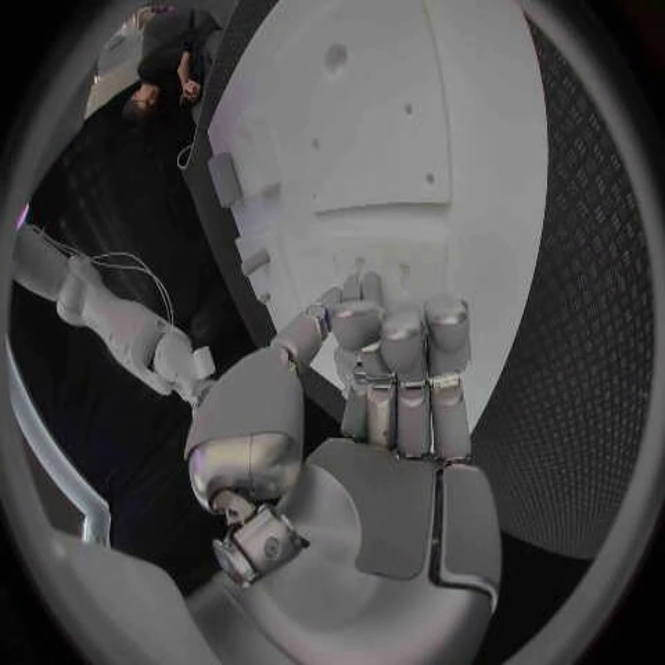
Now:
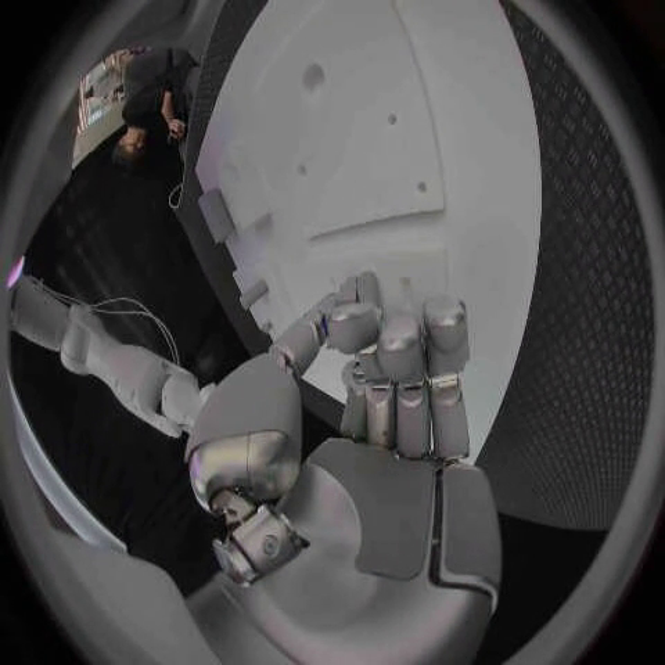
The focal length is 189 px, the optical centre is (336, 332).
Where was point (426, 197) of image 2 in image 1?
[432, 189]
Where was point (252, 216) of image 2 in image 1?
[261, 185]
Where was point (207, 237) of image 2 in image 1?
[212, 200]
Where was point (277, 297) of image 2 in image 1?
[278, 268]
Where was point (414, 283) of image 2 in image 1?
[414, 272]
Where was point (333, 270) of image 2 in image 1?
[336, 248]
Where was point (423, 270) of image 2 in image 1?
[423, 260]
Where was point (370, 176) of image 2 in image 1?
[381, 161]
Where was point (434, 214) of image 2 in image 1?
[439, 206]
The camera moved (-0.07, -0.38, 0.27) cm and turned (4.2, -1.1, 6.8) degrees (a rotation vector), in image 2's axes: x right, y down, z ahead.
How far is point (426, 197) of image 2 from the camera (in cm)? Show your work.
In image 1: (432, 189)
Lens distortion: too large to triangulate
Depth by eye ≈ 8.0 cm
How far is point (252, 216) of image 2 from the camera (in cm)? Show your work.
In image 1: (261, 185)
Lens distortion: too large to triangulate
Depth by eye ≈ 15.9 cm
